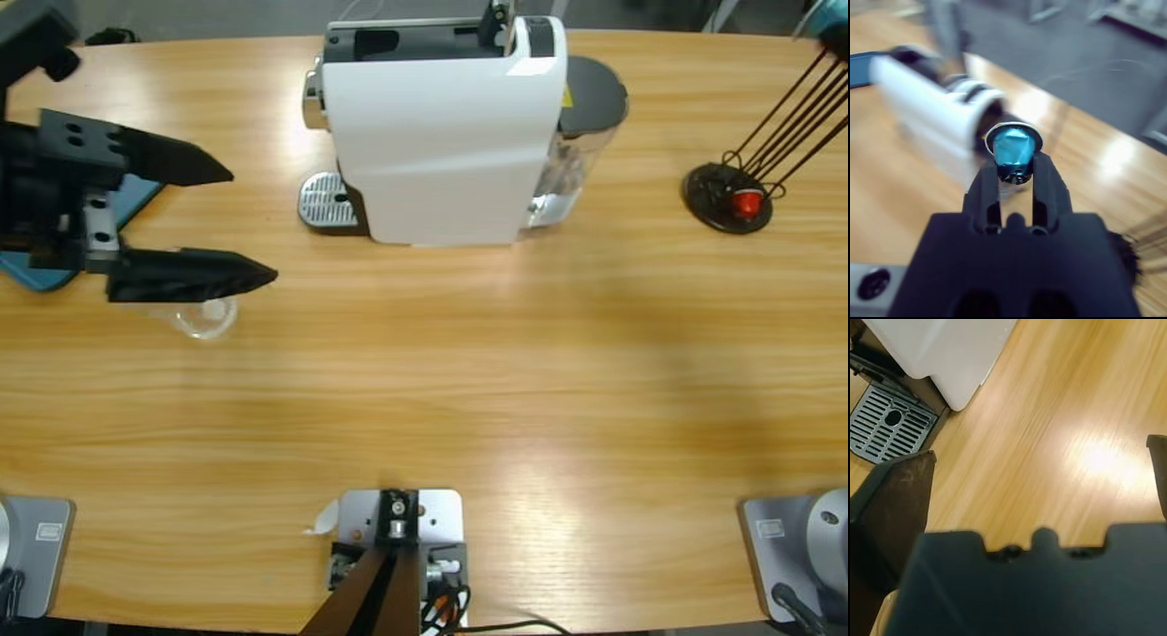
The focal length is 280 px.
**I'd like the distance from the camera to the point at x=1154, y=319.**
34.9 cm.

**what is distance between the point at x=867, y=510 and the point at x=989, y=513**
24.3 cm.

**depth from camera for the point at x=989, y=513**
32.1 cm.

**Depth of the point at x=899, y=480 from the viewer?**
9.8 cm.

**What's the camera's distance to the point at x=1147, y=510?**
31.3 cm.

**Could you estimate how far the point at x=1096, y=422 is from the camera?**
33.2 cm.

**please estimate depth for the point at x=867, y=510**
8.1 cm.

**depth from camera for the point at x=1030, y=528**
31.7 cm.

